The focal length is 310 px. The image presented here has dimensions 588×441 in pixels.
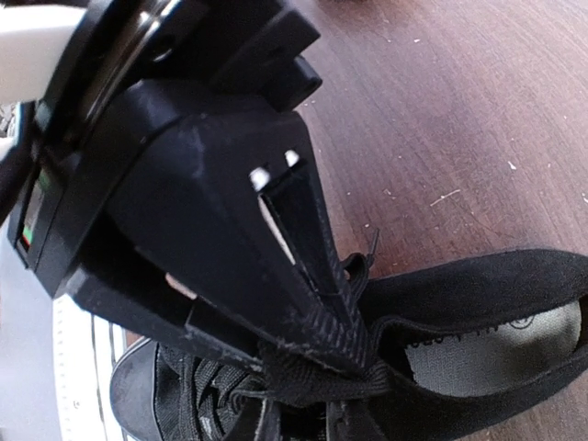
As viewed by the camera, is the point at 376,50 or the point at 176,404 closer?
the point at 176,404

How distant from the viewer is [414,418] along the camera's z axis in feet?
0.275

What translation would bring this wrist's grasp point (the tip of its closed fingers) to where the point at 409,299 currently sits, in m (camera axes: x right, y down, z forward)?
(0.039, -0.025, 0.015)

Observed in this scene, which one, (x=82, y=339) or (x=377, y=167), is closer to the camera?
(x=377, y=167)

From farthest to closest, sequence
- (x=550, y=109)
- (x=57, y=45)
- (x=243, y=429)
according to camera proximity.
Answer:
1. (x=550, y=109)
2. (x=243, y=429)
3. (x=57, y=45)

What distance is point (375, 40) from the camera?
213mm

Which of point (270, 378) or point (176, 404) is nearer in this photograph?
point (270, 378)

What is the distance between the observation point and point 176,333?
6.7cm

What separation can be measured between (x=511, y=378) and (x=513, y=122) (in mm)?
140

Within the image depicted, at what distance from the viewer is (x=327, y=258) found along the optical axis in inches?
3.49

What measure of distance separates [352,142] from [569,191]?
133 millimetres

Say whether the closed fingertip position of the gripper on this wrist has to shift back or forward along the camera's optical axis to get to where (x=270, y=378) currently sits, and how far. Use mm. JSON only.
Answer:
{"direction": "back", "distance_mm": 22}

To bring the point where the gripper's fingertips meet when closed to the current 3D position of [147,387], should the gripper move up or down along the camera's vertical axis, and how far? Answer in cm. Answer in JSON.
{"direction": "down", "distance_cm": 3.0}

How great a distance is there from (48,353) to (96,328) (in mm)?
108

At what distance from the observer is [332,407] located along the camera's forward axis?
77mm

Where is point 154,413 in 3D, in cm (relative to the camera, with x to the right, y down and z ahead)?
(-6.9, 9.4, 11.9)

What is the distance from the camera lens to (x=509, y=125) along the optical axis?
14.9 centimetres

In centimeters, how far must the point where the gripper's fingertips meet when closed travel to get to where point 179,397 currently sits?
6.9

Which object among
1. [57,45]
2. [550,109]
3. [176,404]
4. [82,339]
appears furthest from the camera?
[82,339]

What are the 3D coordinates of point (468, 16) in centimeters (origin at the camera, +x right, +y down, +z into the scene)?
(13.6, -16.2, 18.8)

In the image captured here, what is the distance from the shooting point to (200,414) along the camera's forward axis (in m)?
0.112

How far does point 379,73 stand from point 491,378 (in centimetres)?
19.8

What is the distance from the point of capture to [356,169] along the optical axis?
0.180m

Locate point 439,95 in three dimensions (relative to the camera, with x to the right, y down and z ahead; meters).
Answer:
(0.090, -0.079, 0.175)

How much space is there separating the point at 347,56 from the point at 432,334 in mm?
205

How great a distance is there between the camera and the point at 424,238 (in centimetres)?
15.0
